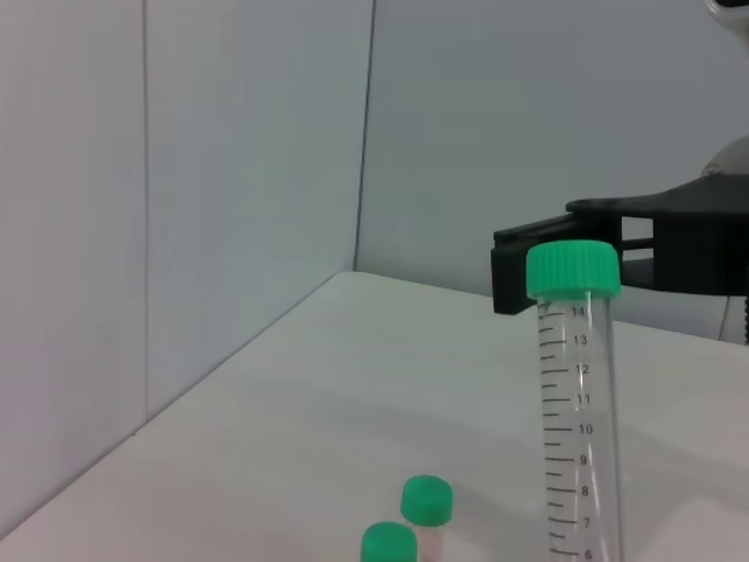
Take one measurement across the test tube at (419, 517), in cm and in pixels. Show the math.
Real size ~ 1.8 cm
Edge pixels: (403, 516), (448, 521)
Size in pixels = sqrt((448 - 403)**2 + (521 - 516)**2) = 45 px
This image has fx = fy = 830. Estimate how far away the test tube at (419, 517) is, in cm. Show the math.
Depth = focal length * real size / size in pixels = 830 * 1.8 / 45 = 33.2 cm
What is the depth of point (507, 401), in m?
0.645
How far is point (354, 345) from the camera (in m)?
0.718
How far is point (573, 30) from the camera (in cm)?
77.2
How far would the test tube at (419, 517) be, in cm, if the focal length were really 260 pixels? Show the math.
Depth = focal length * real size / size in pixels = 260 * 1.8 / 45 = 10.4 cm
